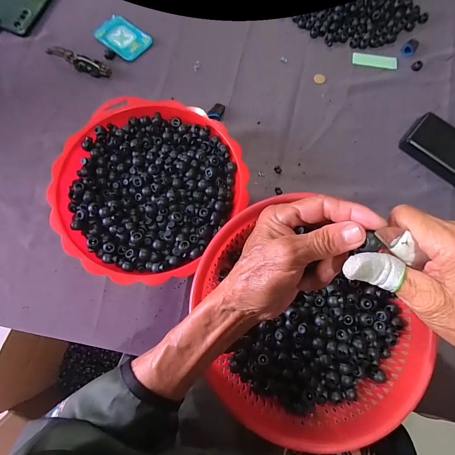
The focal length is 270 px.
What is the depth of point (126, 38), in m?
0.491
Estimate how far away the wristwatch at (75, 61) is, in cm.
46.8
